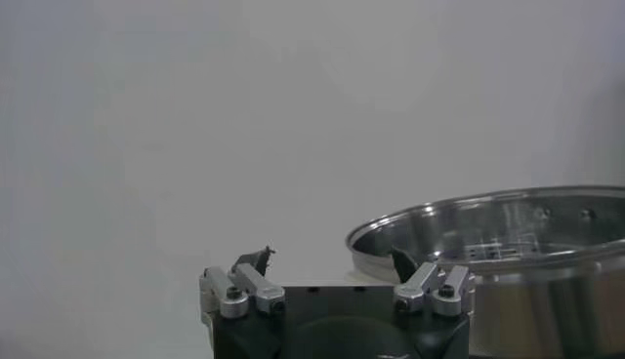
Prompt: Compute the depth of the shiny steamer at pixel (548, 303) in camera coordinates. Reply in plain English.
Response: In this image, the depth of the shiny steamer at pixel (548, 303) is roughly 20.4 cm.

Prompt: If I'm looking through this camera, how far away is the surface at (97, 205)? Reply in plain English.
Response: From where the picture was taken, the surface at (97, 205) is about 56.9 cm away.

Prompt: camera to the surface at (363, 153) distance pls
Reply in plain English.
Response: From where the picture was taken, the surface at (363, 153) is about 66.3 cm away.

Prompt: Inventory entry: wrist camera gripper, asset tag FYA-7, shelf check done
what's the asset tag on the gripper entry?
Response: FYA-7

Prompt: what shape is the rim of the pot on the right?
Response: The rim is round, showing as an oval from this angle.

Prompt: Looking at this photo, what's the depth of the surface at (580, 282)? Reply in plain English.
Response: Seen from the camera, the surface at (580, 282) lies at a depth of 20.1 cm.

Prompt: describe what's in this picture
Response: A gripper with two fingers sits at the bottom of the frame, with a shiny open metal pot on the right and a plain pale grey background behind.

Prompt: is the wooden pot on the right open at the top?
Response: It's open at the top, but it's shiny metal, not wood.

